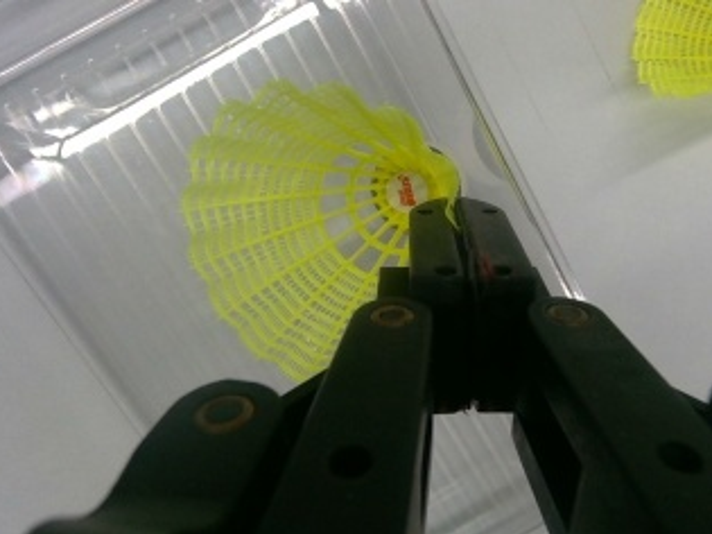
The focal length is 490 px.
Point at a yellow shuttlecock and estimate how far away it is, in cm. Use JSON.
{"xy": [288, 238], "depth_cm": 16.5}
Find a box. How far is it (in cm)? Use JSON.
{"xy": [84, 125], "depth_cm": 16.7}
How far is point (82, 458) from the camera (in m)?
0.18
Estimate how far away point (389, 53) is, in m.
0.17
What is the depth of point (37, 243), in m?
0.17
